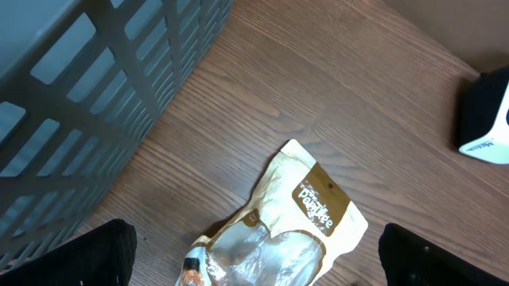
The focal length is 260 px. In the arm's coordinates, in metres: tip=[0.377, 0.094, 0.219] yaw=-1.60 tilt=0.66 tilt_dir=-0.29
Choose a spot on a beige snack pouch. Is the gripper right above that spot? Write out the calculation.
Beige snack pouch: at (299, 225)
Spot straight below the gripper: (216, 203)
Gap right in the image ~ 0.092 m
Gap up in the image ~ -0.022 m
Image right, in the arm's axes = (cos(yaw), sin(yaw)) = (cos(-1.60), sin(-1.60)) = (-0.029, -1.000)
Image up, in the arm's axes = (-sin(yaw), cos(yaw)) = (1.000, -0.029)
Move = gap right * image right + gap up * image up = 0.092 * (-0.029, -1.000) + (-0.022) * (1.000, -0.029) = (-0.025, -0.091) m
Target = tip + move = (0.377, 0.094) + (-0.025, -0.091) = (0.352, 0.003) m
Distance to move = sqrt((-0.025)**2 + (-0.091)**2) = 0.094 m
Lined up (within 0.02 m)? 0.094 >= 0.02, so no
